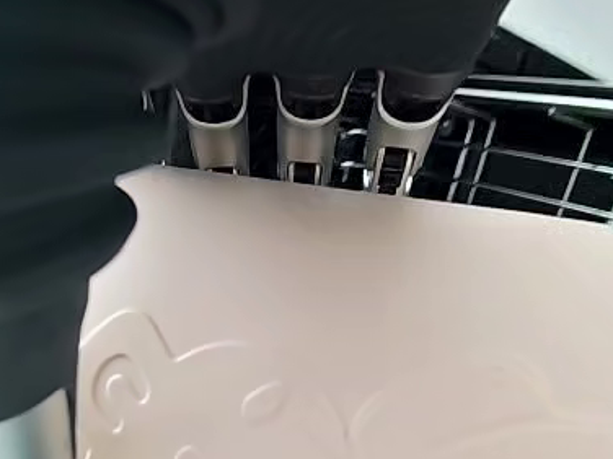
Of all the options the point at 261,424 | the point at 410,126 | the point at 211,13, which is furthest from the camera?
the point at 410,126

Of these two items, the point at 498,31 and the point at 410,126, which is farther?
the point at 498,31

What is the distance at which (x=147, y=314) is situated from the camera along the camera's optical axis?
0.320 feet

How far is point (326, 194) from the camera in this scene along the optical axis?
110 mm

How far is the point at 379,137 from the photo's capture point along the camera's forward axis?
132mm

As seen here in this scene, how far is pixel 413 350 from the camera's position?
96 millimetres

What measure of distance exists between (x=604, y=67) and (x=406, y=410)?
0.36 metres

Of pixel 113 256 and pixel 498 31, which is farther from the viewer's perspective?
pixel 498 31

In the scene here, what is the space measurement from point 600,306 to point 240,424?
0.07 metres

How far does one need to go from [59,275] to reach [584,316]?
91mm

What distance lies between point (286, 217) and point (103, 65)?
6.0cm

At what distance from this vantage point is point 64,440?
7.0 centimetres

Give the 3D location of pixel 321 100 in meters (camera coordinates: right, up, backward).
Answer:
(0.003, 0.030, -0.125)

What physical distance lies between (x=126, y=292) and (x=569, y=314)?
85mm

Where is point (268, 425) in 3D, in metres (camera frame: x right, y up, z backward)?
(-0.007, -0.037, -0.093)

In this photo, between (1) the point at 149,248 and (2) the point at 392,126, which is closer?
(1) the point at 149,248

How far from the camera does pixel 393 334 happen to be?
97 millimetres

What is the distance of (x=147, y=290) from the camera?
0.325 ft

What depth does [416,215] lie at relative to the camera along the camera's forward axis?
0.11 m

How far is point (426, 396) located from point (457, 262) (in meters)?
0.03

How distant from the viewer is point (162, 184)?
0.364 ft

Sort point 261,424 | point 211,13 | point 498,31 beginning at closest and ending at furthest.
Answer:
point 211,13 → point 261,424 → point 498,31

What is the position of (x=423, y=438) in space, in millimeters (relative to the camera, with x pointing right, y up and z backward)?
(22, -39, -94)
